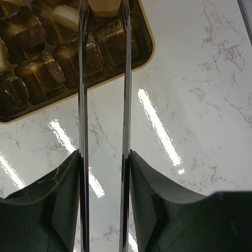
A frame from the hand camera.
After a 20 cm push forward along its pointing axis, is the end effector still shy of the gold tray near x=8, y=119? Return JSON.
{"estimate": false}
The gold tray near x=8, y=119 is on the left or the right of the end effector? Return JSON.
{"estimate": "left"}
